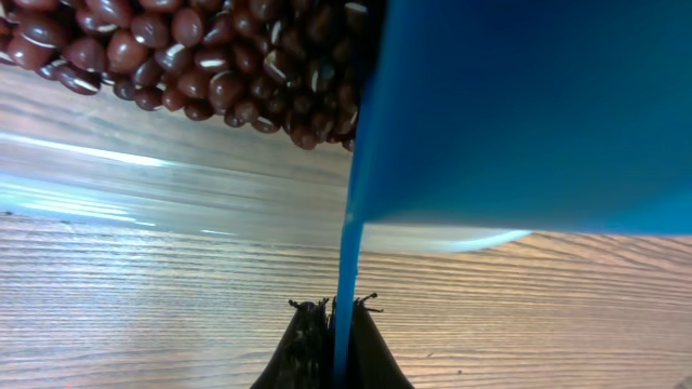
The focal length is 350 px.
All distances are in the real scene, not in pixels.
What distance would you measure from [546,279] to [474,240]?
7.6cm

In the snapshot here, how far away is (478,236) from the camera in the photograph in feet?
0.62

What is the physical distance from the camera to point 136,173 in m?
0.13

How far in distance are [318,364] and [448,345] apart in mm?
214

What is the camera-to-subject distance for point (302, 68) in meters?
0.08

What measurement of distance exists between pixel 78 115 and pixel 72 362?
0.458 feet

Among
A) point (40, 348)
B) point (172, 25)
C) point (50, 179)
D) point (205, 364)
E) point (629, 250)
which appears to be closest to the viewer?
point (172, 25)

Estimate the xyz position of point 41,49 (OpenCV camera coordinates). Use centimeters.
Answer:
(-5.9, -2.8, 6.8)

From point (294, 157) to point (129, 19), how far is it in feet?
0.27

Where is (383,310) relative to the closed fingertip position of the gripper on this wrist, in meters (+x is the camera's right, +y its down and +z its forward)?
(0.024, 0.036, 0.115)

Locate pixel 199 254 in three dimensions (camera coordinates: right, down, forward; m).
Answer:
(-0.066, 0.028, 0.160)

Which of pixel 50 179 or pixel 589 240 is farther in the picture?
pixel 589 240

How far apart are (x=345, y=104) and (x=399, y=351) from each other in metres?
0.20

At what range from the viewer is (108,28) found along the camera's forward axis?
0.07 m

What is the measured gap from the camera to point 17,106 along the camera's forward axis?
11.3 cm

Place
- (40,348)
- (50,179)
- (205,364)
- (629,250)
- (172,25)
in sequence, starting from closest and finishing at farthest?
(172,25) → (50,179) → (40,348) → (205,364) → (629,250)

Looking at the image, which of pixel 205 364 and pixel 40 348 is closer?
pixel 40 348

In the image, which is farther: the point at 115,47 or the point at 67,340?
the point at 67,340

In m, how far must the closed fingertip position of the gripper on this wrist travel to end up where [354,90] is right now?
0.06

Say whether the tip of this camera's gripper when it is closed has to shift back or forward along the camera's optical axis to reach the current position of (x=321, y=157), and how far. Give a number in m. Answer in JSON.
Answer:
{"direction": "forward", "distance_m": 0.051}

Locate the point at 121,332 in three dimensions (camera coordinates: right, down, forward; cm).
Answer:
(-11.2, 7.1, 17.6)

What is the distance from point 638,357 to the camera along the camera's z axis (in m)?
0.32

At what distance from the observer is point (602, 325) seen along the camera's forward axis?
0.911ft

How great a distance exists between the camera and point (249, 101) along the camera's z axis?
79 millimetres

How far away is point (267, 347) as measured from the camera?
0.675ft

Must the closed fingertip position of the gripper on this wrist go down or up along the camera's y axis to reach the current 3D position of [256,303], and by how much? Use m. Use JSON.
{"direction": "down", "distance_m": 0.023}

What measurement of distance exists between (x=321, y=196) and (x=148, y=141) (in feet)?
0.23
